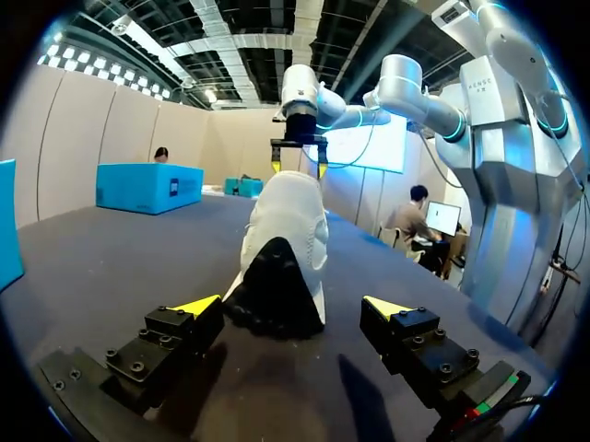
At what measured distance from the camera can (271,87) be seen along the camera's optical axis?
476.0cm

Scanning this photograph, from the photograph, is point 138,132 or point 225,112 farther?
point 225,112

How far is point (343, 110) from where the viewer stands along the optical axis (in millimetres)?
509

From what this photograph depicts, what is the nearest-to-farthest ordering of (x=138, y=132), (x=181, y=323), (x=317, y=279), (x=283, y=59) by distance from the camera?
(x=181, y=323) → (x=317, y=279) → (x=138, y=132) → (x=283, y=59)

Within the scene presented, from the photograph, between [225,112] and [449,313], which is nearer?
[449,313]

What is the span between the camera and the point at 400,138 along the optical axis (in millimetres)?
1560

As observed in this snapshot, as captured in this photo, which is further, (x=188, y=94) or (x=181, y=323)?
(x=188, y=94)

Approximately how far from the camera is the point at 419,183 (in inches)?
87.78

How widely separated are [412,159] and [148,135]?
3.41 metres

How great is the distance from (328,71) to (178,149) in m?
4.42

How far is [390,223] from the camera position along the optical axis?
1967mm

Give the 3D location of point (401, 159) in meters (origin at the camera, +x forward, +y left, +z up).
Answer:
(1.602, -1.045, 0.639)

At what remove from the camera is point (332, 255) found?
358 millimetres

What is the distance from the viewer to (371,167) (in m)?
1.81

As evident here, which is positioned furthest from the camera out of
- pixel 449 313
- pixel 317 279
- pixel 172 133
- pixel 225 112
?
pixel 225 112

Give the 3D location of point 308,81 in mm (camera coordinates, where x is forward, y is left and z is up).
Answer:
(421, -40, 390)

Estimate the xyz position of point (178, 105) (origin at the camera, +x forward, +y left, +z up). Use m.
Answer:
(1.952, 1.578, 1.653)

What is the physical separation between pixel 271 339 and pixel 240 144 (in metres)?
2.66

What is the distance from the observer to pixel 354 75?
3.57 m

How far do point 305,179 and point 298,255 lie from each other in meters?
0.05

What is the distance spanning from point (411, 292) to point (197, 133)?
9.886 ft

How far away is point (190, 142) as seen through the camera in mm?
2321

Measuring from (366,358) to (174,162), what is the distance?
9.376ft
